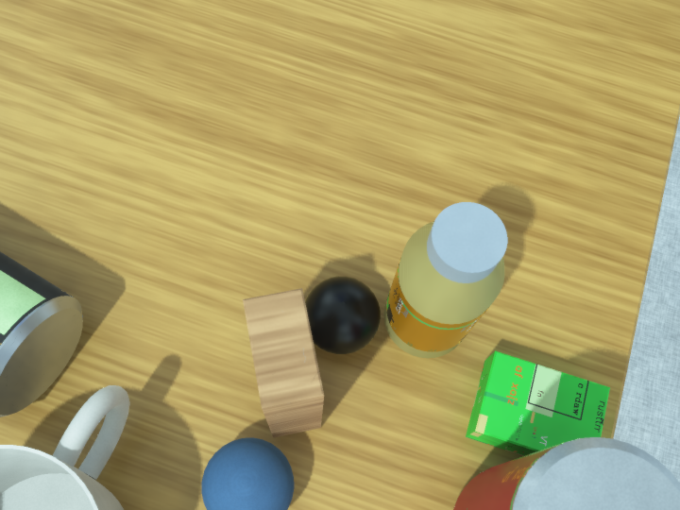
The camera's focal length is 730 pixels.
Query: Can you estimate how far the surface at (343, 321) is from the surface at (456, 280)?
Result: 7.9 cm
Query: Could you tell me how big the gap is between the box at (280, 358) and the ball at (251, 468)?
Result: 0.5 cm
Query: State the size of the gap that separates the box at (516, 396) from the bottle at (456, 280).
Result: 1.6 cm
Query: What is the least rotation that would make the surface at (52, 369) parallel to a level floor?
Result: 90°
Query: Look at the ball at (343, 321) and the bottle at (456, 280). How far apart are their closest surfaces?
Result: 0.4 cm
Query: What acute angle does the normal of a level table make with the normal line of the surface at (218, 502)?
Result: 43°
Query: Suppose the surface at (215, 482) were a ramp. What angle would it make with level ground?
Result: 39°
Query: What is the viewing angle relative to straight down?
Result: 21°
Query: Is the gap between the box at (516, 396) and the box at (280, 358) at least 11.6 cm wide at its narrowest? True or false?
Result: false
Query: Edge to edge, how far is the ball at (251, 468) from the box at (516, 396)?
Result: 8.9 cm
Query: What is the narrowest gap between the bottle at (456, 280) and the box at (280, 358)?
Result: 4.5 cm
